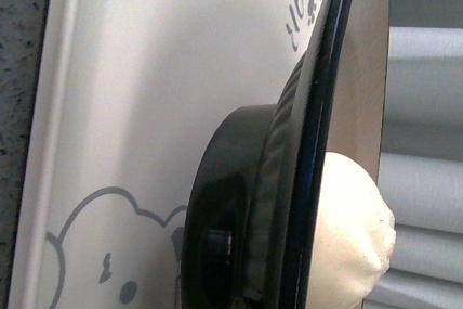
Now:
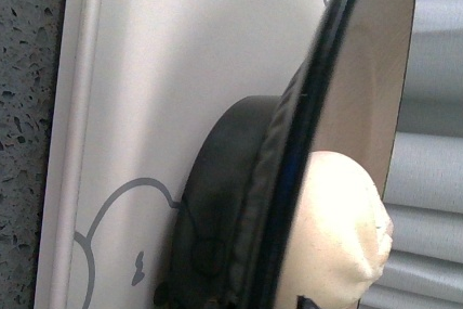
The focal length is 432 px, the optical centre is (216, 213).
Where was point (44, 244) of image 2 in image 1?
[21, 242]
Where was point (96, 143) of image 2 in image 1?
[69, 156]
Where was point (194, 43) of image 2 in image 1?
[160, 69]
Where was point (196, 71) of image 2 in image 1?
[162, 93]
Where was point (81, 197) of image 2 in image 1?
[55, 203]
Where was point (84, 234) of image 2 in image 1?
[56, 235]
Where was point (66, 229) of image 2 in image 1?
[40, 229]
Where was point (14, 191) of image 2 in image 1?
out of view
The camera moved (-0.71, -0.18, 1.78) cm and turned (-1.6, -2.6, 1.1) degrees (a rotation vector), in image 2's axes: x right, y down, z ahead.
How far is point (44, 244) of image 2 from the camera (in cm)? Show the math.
In image 1: (21, 242)
Lens distortion: small
Corrected for the turn = (21, 242) rotated by (1.6, 2.6, -1.1) degrees = (45, 233)
Shift in y = 233 - 244 = -11 px
Pixels from centre = 233 - 213 = 20 px
Depth = (focal length * move down - pixels from centre * move ahead) / shift = (432 * (-0.18) - 20 * 1.78) / (-11) = (-77.76 - 35.6) / (-11) = -113.36 / (-11) = 10.3 cm
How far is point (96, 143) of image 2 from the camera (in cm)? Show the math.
In image 1: (69, 156)
Lens distortion: small
Corrected for the turn = (69, 156) rotated by (1.6, 2.6, -1.1) degrees = (89, 147)
Shift in x = 89 - 96 = -7 px, too small to triangulate
Depth: about 10.9 cm
